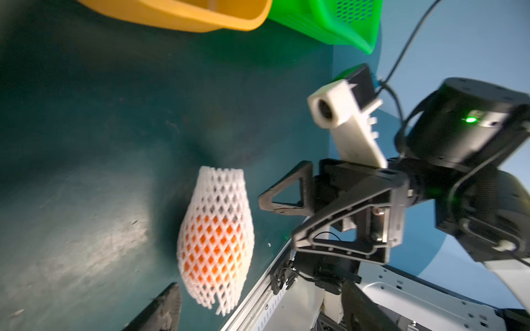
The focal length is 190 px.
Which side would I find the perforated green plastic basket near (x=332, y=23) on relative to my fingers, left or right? Right
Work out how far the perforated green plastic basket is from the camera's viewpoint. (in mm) 188 mm
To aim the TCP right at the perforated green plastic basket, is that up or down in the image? Up
